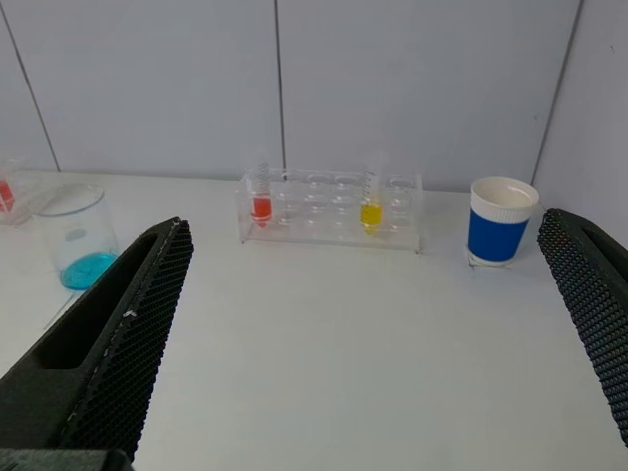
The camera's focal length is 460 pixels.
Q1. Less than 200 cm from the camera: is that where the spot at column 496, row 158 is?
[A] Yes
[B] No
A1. A

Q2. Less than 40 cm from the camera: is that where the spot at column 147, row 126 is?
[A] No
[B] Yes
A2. A

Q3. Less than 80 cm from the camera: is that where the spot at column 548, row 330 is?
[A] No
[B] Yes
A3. B

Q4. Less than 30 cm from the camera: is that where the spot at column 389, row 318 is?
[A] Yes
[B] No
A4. B

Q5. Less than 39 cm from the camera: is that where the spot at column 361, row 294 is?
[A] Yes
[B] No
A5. B

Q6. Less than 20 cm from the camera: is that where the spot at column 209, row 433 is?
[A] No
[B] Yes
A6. A

